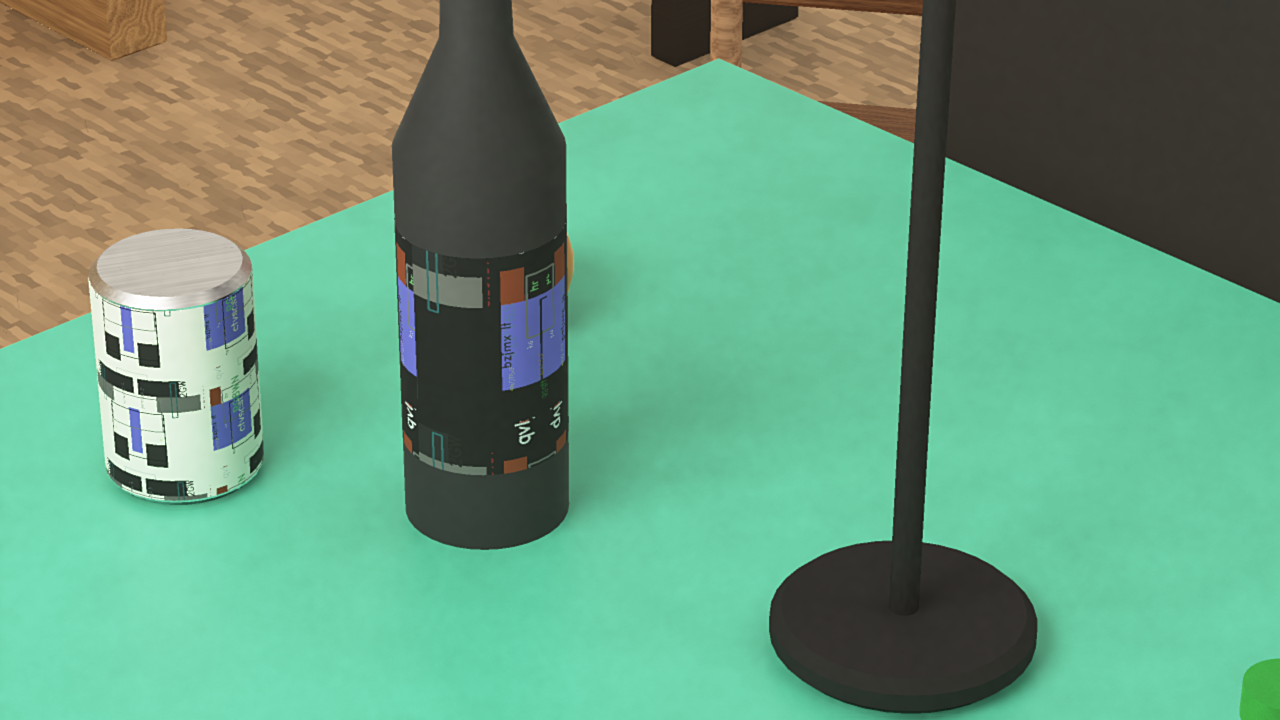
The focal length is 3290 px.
What is the distance between the camera and the can at <177, 365>? Answer: 4.9 ft
Which one is less deep in the scene, the surface at <70, 66> or the surface at <552, 117>? Answer: the surface at <552, 117>
What depth would a depth sensor at the camera report for the surface at <951, 656>? Answer: 4.6 ft
Now find how far the surface at <581, 199> is from the can at <177, 365>. Answer: 1.2 ft
I need to know: is the surface at <581, 199> nearer the camera than the surface at <989, 512> is? Reply YES or NO. Answer: NO
